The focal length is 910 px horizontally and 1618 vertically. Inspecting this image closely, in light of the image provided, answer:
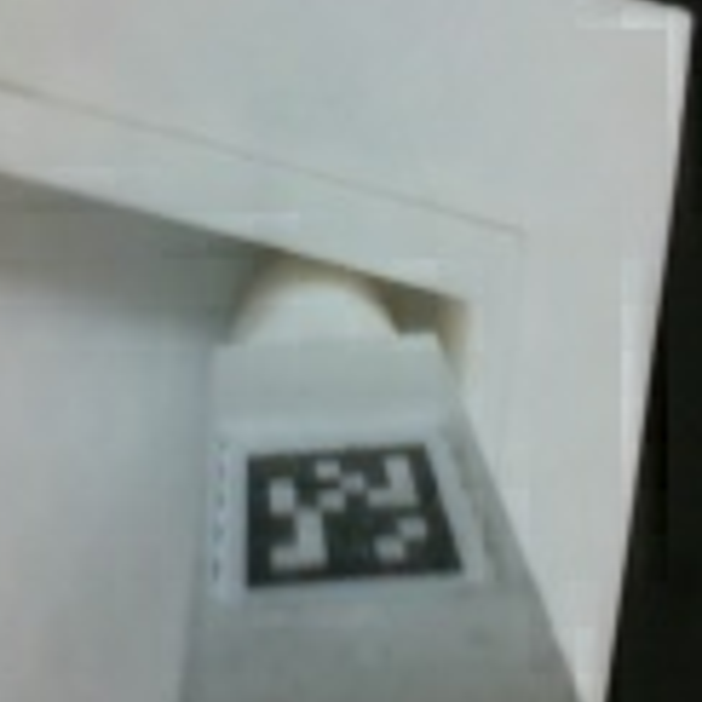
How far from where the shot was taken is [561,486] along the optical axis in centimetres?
13.4

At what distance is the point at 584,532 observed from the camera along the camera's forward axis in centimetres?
13.5

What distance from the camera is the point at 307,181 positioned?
0.126 meters

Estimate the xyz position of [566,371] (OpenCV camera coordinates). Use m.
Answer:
(0.031, 0.002, 0.132)

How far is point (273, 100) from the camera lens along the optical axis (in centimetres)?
12.4

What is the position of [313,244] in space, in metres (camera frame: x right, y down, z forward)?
(-0.005, -0.008, 0.127)

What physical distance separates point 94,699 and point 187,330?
0.135 ft

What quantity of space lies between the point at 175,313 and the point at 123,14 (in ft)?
0.124

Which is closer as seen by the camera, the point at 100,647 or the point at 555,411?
the point at 555,411

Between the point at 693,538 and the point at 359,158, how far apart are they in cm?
8.1

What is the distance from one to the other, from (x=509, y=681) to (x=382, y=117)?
0.210ft

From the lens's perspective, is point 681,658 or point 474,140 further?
point 681,658

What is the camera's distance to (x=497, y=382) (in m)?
0.132

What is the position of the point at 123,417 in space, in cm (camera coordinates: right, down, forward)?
(-3.9, 0.6, 15.3)

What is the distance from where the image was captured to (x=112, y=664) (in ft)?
0.521

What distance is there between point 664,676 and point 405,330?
0.070 meters

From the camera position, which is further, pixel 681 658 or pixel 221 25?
pixel 681 658

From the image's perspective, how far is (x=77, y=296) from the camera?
0.493 feet

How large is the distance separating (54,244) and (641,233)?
9.2cm

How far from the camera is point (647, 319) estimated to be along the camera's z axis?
0.434 ft

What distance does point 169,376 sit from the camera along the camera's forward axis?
0.502ft
